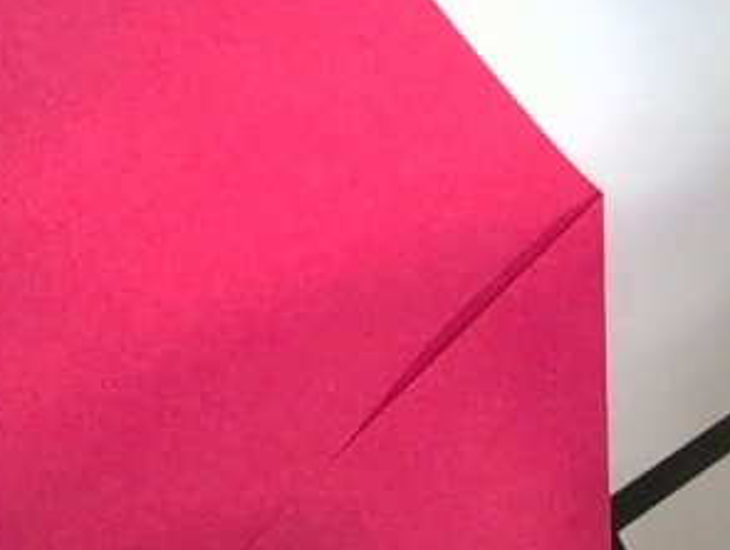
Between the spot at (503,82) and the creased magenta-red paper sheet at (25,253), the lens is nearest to the creased magenta-red paper sheet at (25,253).
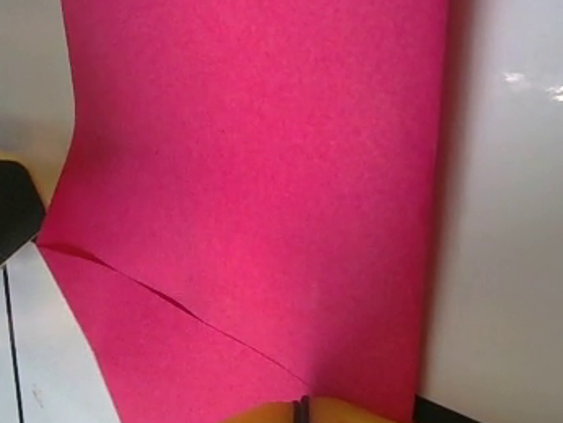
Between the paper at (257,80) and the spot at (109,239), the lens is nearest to the paper at (257,80).
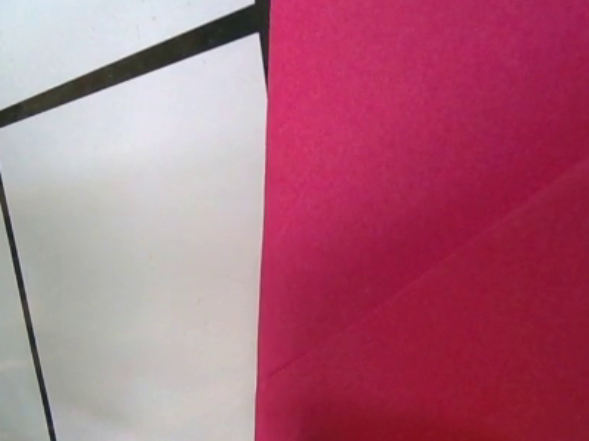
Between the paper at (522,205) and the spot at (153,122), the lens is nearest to the paper at (522,205).
